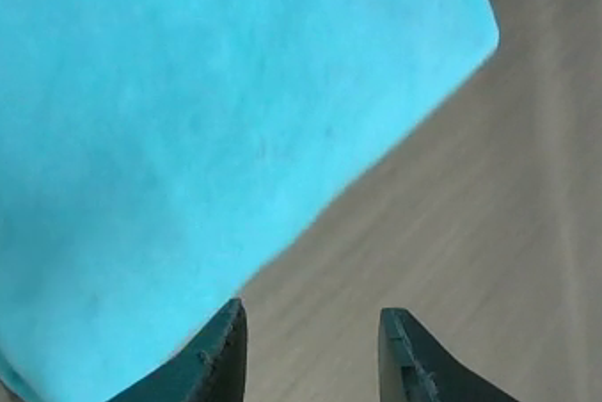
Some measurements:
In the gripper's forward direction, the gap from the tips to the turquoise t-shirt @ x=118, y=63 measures 7 cm.
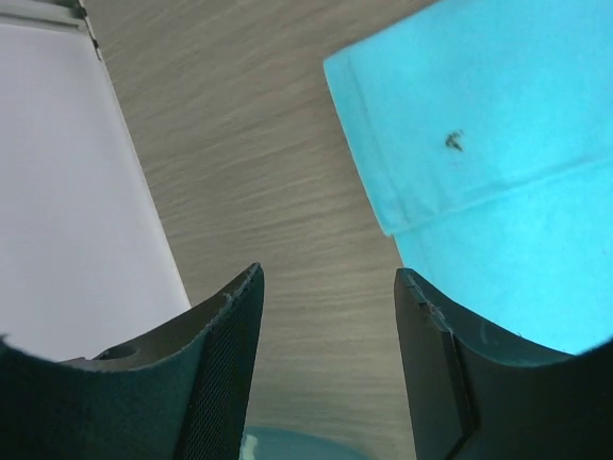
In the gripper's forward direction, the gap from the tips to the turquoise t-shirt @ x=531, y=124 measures 11 cm.
